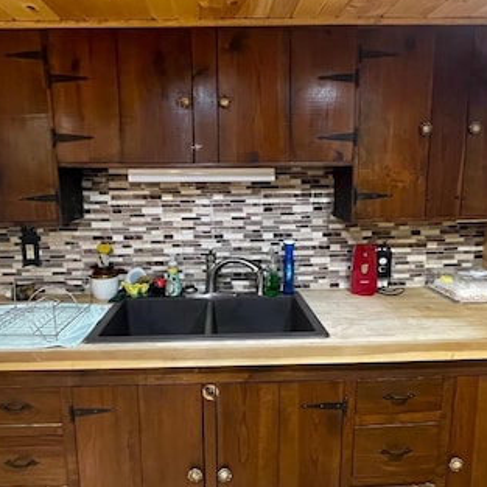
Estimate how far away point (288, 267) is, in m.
1.927
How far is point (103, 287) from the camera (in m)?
1.854
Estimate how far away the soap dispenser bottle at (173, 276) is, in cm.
190.1
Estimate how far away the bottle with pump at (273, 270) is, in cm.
195.8
